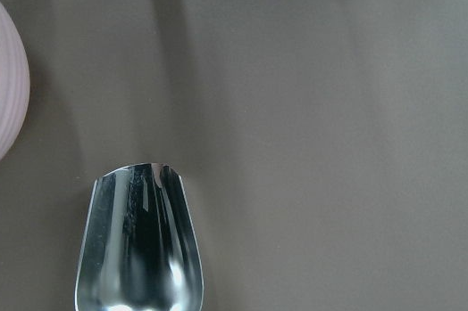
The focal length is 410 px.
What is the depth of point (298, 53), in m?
0.34
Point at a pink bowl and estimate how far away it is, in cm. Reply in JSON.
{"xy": [7, 102], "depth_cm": 27.4}
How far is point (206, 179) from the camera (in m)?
0.34
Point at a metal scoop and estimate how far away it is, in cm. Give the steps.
Position in the image: (138, 300)
Edge pixels: (78, 277), (201, 277)
Apparent size = 201 - 78 = 123 px
Physical size ≈ 9.4 cm
Distance = focal length * physical size / apparent size = 410 * 9.4 / 123 = 31.3 cm
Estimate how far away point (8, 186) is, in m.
0.35
